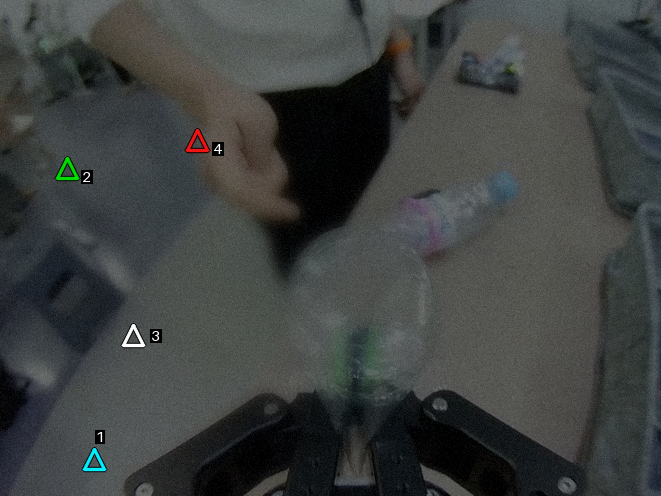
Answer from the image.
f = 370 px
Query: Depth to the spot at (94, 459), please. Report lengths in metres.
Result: 1.03
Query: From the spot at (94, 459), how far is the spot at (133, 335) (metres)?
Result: 0.54
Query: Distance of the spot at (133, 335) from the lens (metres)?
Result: 1.36
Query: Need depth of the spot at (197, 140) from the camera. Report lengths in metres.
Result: 2.24
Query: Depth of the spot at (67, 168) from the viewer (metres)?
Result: 2.33
